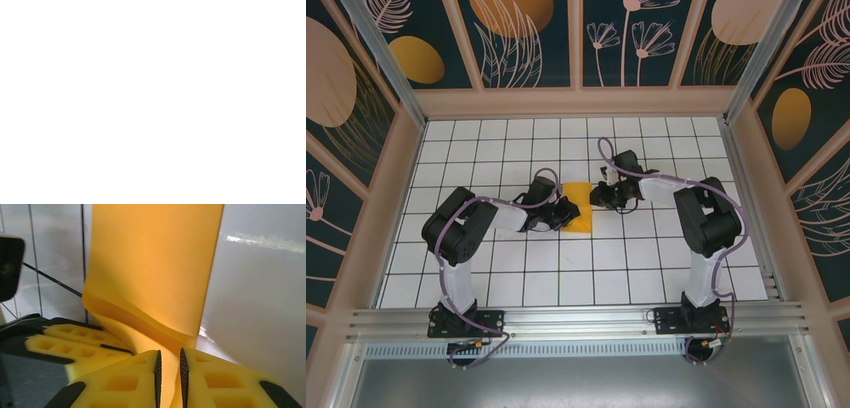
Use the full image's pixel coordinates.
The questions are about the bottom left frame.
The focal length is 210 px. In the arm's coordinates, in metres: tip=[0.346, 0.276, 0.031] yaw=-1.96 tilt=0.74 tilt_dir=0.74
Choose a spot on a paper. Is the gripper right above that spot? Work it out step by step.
Paper: pixel (162, 232)
Spot straight below the gripper: (194, 344)
Error right in the image: about -0.018 m
Error up in the image: about 0.056 m
Image right, in the arm's axes = (cos(yaw), sin(yaw)) = (cos(-1.96), sin(-1.96)) = (-0.379, -0.925)
Image up, in the arm's axes = (-sin(yaw), cos(yaw)) = (0.925, -0.379)
Move = error right * image right + error up * image up = -0.018 * (-0.379, -0.925) + 0.056 * (0.925, -0.379) = (0.059, -0.005) m
New position = tip + move = (0.346, 0.276) + (0.059, -0.005) = (0.405, 0.271) m
Length of the move = sqrt(0.059^2 + (-0.005)^2) = 0.059 m
Lined up (within 0.02 m)? 0.059 >= 0.02, so no
